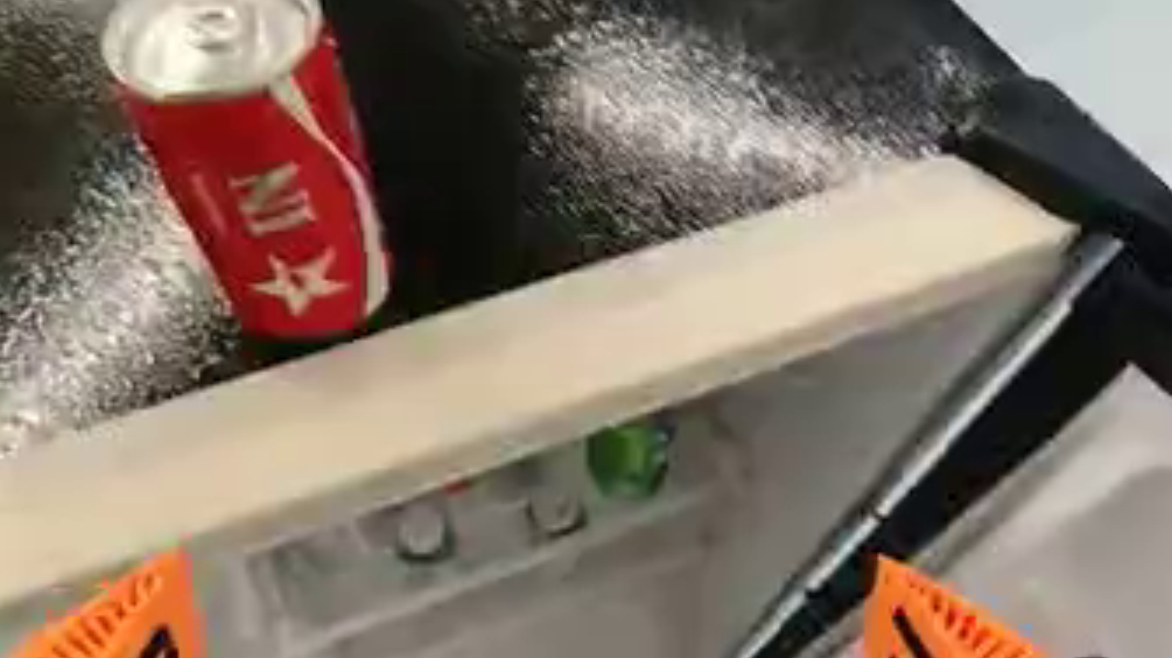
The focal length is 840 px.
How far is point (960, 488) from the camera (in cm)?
43.4
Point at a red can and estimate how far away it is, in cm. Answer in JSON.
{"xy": [215, 50], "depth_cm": 22.9}
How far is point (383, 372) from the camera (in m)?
0.280
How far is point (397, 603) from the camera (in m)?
0.651
